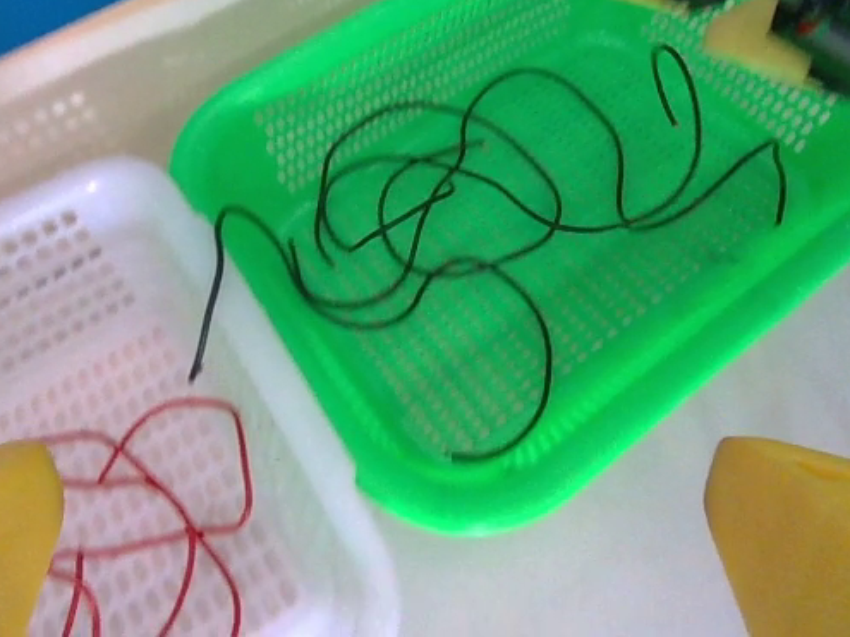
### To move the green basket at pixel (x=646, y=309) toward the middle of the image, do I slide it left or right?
left

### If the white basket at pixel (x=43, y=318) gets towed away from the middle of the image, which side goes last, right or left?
right

